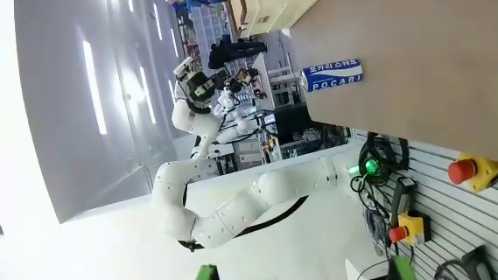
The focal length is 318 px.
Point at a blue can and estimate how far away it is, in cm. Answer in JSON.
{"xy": [332, 75], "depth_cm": 63.6}
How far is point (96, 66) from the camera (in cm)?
300.9
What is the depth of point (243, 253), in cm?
205.0
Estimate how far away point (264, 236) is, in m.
2.046
